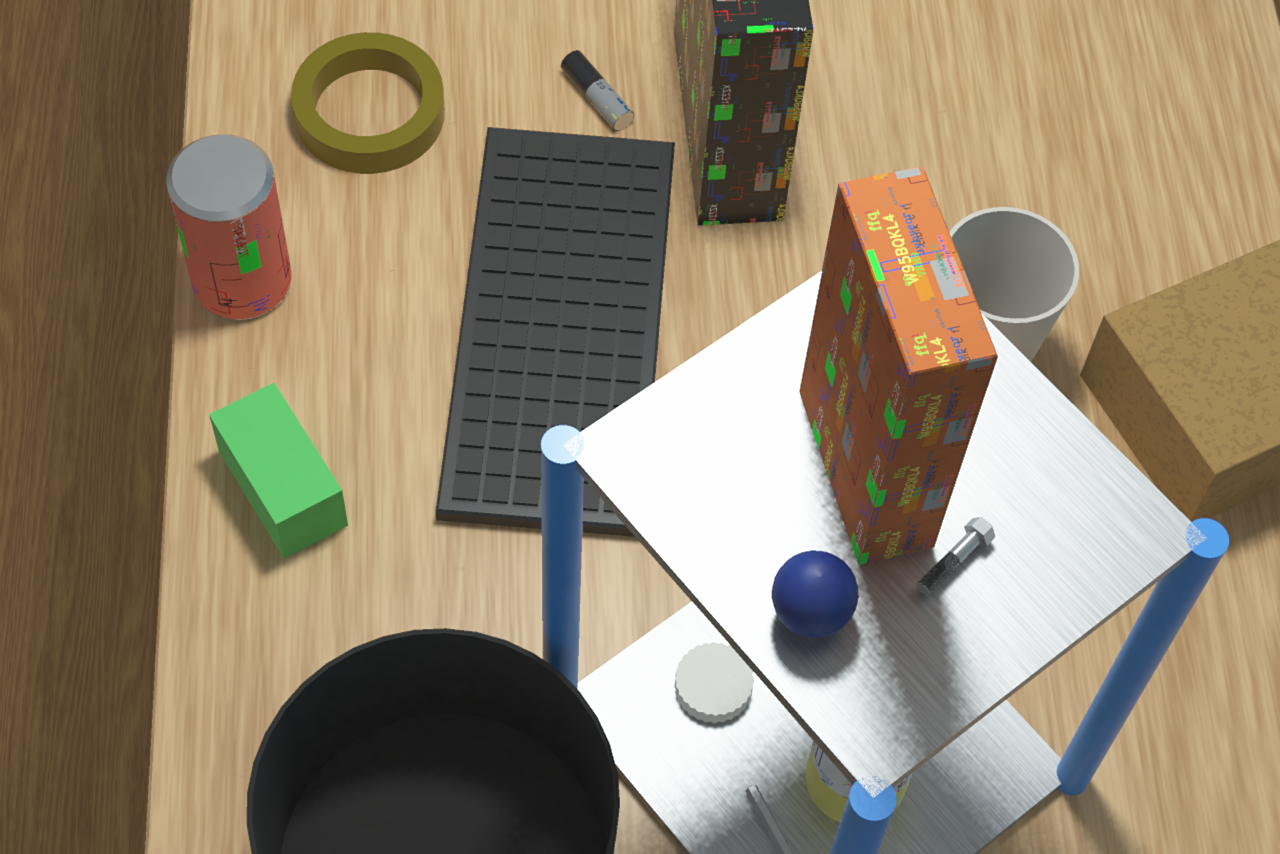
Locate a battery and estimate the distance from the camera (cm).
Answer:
(597,90), 157.2 cm

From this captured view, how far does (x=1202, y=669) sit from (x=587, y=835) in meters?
0.394

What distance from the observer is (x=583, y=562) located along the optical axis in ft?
4.633

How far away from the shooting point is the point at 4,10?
9.192 ft

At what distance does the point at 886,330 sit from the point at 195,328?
0.684 metres

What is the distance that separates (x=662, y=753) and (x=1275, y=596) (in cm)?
40.2

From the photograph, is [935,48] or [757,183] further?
[935,48]

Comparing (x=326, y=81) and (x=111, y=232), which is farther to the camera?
(x=111, y=232)

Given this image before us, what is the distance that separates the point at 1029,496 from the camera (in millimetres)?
1080

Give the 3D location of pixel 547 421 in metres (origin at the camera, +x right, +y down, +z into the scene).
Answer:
(-0.059, -0.004, 1.445)

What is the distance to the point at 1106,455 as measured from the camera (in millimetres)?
1093

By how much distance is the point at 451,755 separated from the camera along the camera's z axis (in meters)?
1.342

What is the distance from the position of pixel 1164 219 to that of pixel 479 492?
51.6 centimetres

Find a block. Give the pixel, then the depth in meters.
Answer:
(279, 470), 1.383 meters

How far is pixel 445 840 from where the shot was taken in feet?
4.318

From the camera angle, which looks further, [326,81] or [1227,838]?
[326,81]

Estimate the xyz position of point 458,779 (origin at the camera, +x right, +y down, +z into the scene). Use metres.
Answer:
(-0.107, 0.208, 1.335)

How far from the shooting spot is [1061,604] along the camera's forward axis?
105.3 centimetres

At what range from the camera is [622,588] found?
1404mm
